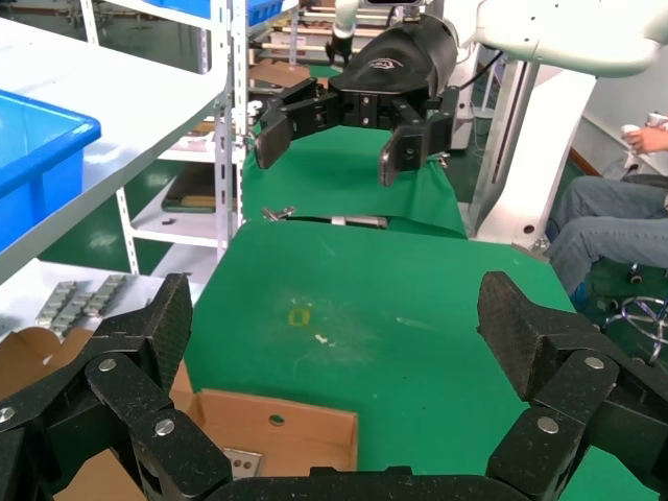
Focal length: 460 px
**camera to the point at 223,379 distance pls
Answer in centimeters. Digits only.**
60.6

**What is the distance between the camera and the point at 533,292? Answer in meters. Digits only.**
0.839

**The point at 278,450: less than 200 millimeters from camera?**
no

